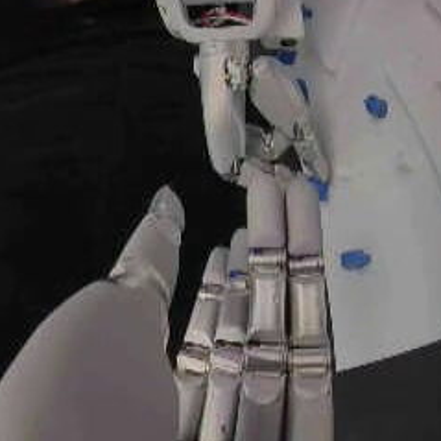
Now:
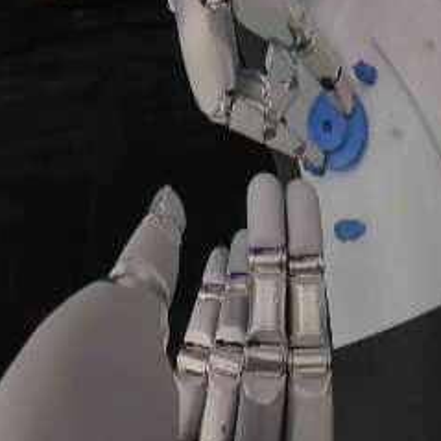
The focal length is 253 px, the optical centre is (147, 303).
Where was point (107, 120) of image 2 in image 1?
[117, 129]
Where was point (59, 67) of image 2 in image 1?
[70, 73]
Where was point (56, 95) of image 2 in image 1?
[66, 101]
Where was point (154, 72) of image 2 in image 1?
[163, 81]
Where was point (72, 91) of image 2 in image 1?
[82, 98]
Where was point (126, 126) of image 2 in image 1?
[135, 135]
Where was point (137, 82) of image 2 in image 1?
[147, 90]
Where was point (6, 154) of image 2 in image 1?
[16, 159]
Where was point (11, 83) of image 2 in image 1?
[22, 88]
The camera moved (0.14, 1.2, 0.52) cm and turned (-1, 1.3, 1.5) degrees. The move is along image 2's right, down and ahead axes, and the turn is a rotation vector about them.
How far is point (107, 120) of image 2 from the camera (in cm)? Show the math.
Match in image 1: (117, 129)
Lens distortion: too large to triangulate
Depth by eye ≈ 93.9 cm
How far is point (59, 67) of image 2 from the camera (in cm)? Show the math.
Match in image 1: (70, 73)
Lens distortion: too large to triangulate
Depth by eye ≈ 106.0 cm
